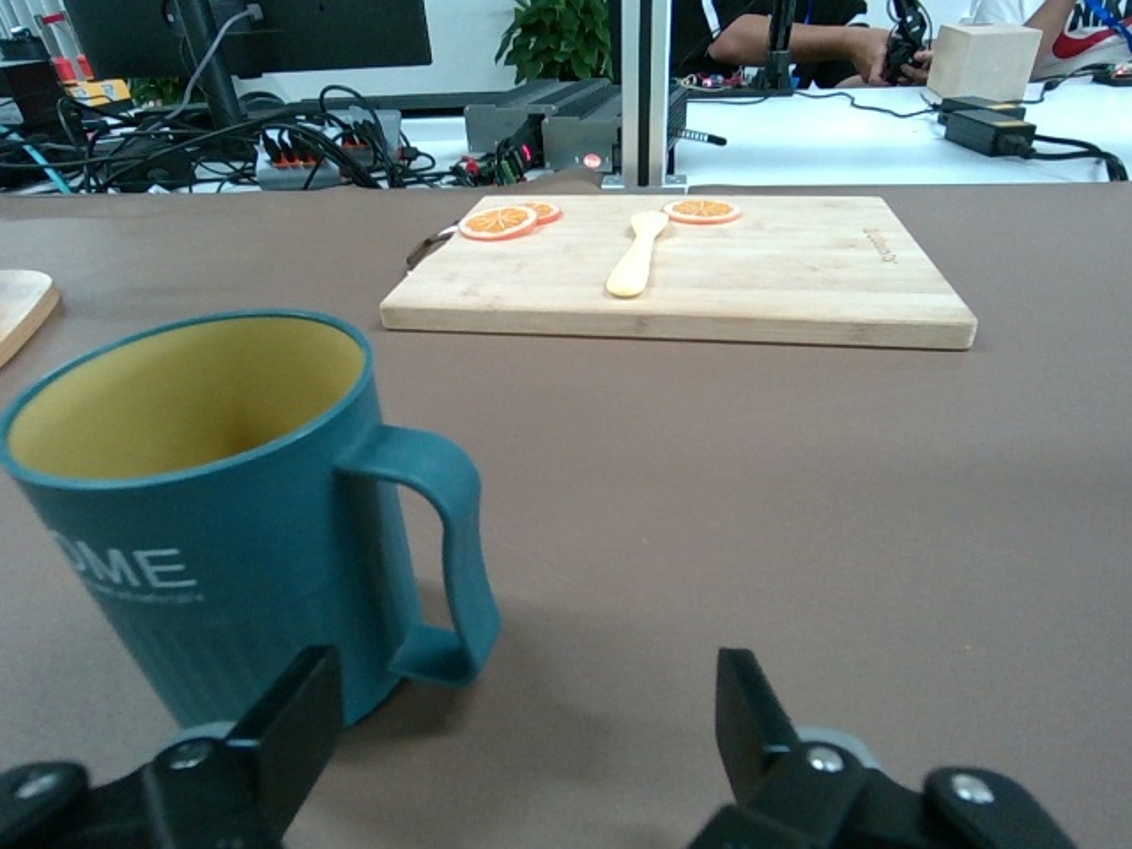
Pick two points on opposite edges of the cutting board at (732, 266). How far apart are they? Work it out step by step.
Actual size ~ 35.6 cm
Edges: (413, 255), (941, 274)
Apparent size = sqrt((941 - 413)**2 + (274 - 255)**2) = 528 px
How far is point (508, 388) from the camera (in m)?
0.35
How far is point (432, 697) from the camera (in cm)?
20.0
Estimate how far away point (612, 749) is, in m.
0.18
